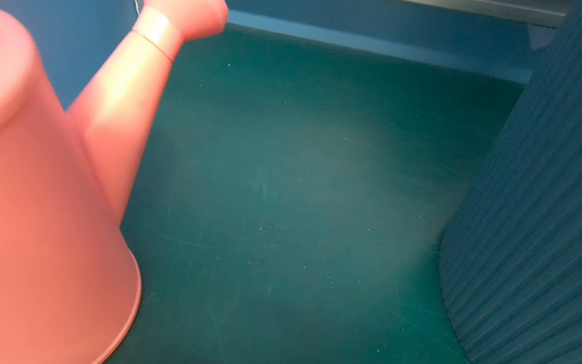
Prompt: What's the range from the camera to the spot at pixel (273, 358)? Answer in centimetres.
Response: 15.1 cm

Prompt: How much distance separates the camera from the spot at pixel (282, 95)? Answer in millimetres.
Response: 311 mm

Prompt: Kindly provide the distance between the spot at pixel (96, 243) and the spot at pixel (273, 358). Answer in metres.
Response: 0.094 m

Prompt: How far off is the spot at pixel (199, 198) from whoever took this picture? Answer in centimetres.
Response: 21.7 cm

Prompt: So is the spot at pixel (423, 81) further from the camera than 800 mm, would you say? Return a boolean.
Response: false

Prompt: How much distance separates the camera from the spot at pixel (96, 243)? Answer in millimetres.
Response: 117 mm

